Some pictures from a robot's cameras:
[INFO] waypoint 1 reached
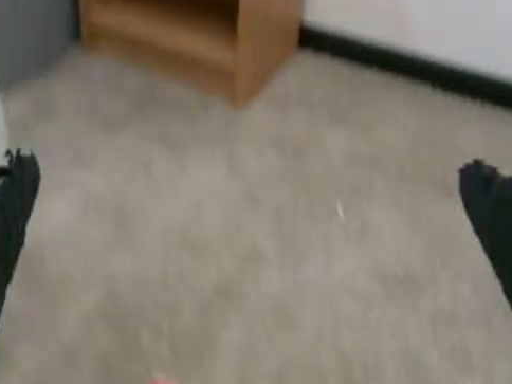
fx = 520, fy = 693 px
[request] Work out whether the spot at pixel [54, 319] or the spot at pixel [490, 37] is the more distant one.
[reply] The spot at pixel [490, 37].
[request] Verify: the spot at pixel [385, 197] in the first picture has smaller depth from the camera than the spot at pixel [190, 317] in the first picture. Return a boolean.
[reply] False
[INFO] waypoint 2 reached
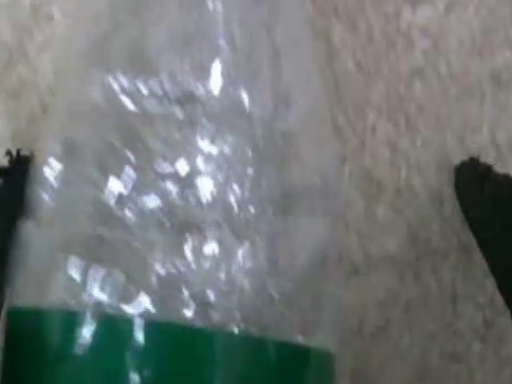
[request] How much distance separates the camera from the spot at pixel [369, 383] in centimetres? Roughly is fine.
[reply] 14 centimetres.
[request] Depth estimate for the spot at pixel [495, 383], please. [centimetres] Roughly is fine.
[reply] 13 centimetres.
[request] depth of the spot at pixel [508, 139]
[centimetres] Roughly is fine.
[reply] 14 centimetres.
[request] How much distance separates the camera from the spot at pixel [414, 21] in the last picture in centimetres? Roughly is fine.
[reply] 14 centimetres.
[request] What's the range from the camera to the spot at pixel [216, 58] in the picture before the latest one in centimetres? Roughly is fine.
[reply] 100 centimetres.
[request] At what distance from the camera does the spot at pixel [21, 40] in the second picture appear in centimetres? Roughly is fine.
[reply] 15 centimetres.
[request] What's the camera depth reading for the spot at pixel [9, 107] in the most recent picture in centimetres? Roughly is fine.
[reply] 15 centimetres.
